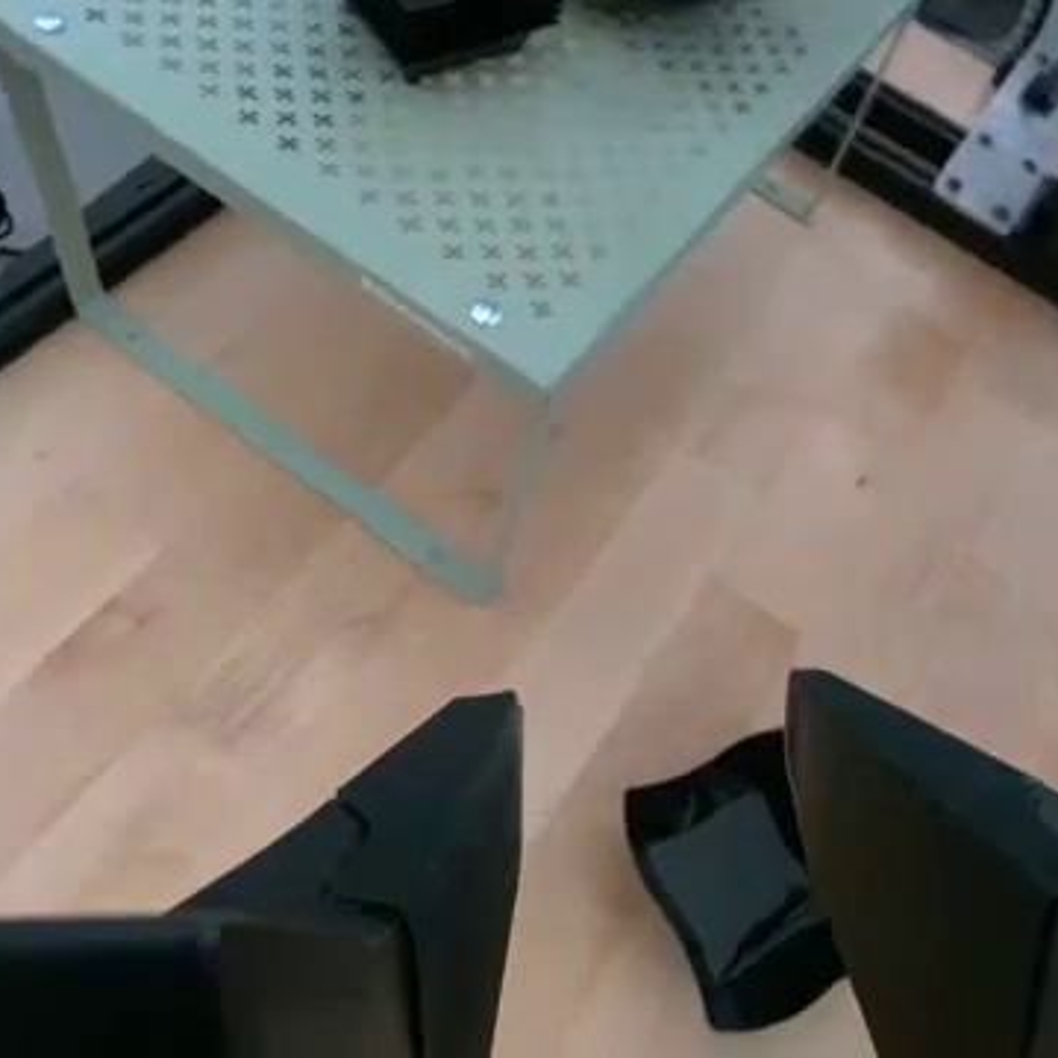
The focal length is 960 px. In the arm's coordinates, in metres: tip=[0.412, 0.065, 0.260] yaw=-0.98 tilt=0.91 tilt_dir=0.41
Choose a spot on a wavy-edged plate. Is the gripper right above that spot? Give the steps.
Wavy-edged plate: at (742, 880)
Where the gripper would land: (421, 970)
Error right in the image ≈ 0.114 m
Error up in the image ≈ 0.031 m
Image right, in the arm's axes = (cos(yaw), sin(yaw)) = (cos(-0.98), sin(-0.98)) = (0.557, -0.830)
Image up, in the arm's axes = (-sin(yaw), cos(yaw)) = (0.830, 0.557)
Move = error right · image right + error up · image up = 0.114 · (0.557, -0.830) + 0.031 · (0.830, 0.557) = (0.089, -0.077) m
Target = tip + move = (0.412, 0.065) + (0.089, -0.077) = (0.501, -0.012) m
Length of the move = √(0.089² + (-0.077)²) = 0.118 m
Lined up (within 0.02 m)? 0.118 ≥ 0.02, so no
